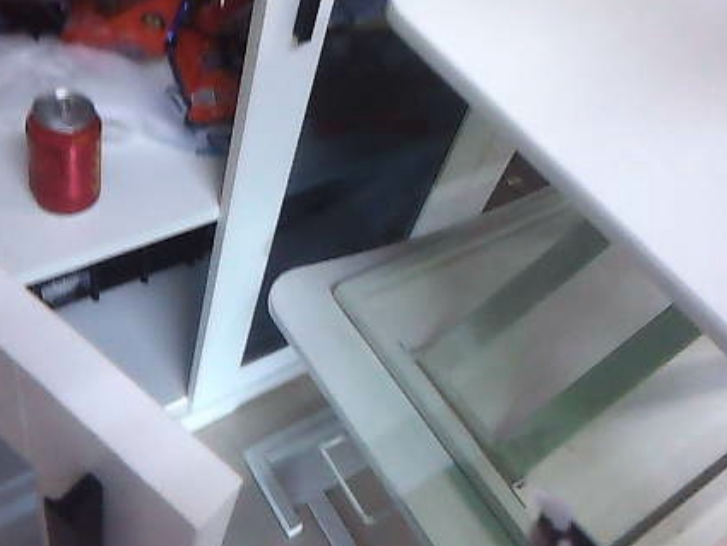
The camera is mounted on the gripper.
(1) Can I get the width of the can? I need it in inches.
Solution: About 2.5 in, judging by the image.
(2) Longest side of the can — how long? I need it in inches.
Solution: Maybe 4.7 in.
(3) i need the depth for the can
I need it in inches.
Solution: Somewhere near 27.1 in.
